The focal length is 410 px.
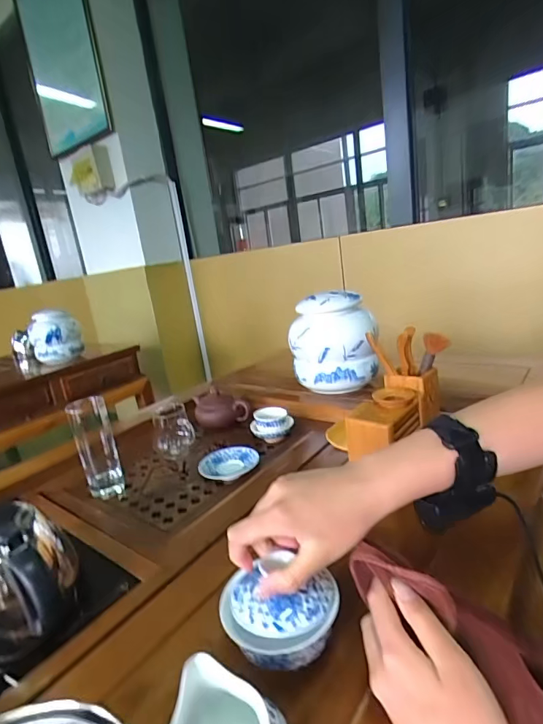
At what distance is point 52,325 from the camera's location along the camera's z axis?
68.48 inches

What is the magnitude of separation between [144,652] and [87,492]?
1.412 ft

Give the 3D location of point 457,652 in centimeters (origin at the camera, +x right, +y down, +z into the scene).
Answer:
(11.2, 17.4, 24.6)

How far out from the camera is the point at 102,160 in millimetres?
2479

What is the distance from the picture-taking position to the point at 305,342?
877 mm

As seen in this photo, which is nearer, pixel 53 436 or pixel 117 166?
pixel 53 436

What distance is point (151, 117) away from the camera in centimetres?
232.3

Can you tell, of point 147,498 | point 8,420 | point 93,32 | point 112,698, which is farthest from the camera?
point 93,32

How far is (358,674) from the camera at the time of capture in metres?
0.310

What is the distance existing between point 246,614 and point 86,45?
277.2 centimetres

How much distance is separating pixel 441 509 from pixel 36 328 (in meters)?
1.843

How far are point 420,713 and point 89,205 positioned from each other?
2.885 meters

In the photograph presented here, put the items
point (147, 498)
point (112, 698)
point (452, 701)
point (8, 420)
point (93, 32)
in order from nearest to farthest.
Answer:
point (452, 701) → point (112, 698) → point (147, 498) → point (8, 420) → point (93, 32)

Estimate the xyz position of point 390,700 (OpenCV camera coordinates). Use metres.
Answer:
(0.072, 0.204, 0.248)

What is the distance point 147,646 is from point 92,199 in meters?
2.708

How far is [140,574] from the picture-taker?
0.489 m

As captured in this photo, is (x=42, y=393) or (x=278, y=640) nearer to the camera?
(x=278, y=640)

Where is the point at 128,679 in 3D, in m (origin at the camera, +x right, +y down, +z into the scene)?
(-0.119, 0.263, 0.340)

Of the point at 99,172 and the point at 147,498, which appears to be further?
the point at 99,172

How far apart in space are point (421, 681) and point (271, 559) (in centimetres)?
13.4

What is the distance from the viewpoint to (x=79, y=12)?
201.4 cm

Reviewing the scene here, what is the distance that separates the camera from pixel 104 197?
252.2cm

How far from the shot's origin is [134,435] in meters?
0.884
